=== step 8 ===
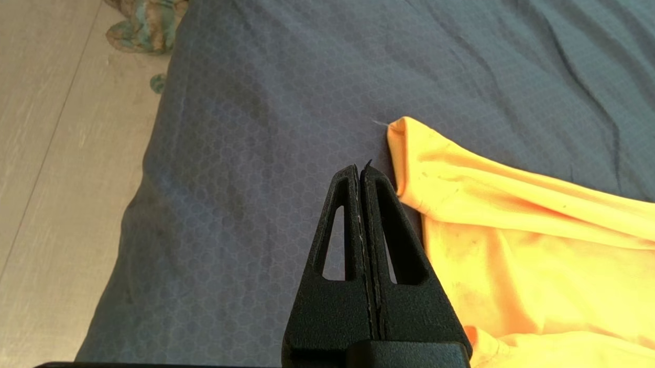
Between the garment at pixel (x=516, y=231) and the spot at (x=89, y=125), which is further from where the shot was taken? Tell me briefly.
Farther: the spot at (x=89, y=125)
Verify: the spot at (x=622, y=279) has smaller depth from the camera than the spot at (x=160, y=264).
no
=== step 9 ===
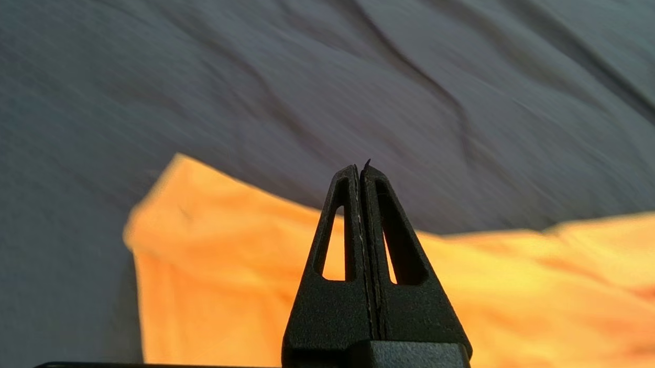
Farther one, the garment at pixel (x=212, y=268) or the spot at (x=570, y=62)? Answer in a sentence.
The spot at (x=570, y=62) is more distant.
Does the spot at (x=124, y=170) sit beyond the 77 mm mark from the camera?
yes
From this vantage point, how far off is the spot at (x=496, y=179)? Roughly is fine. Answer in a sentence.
Its depth is about 270 mm.
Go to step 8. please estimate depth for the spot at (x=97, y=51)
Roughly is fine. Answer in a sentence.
It's about 730 mm away.
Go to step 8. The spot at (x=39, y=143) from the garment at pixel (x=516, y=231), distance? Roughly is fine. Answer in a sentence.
They're about 824 mm apart.
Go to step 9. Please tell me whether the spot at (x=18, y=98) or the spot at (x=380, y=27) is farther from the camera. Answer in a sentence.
The spot at (x=380, y=27) is more distant.
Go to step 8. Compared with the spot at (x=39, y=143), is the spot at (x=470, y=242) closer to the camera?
yes
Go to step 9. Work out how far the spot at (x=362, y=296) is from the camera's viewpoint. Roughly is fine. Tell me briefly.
80 mm from the camera.
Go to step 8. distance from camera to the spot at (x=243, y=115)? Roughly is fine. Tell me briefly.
Close to 207 mm.
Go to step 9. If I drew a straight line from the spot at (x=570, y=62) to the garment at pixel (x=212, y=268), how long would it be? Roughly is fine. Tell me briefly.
Around 376 mm.
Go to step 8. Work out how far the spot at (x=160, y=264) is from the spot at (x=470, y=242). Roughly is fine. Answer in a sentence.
My estimate is 195 mm.
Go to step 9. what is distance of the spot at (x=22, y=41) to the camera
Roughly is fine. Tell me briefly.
Roughly 187 mm from the viewpoint.
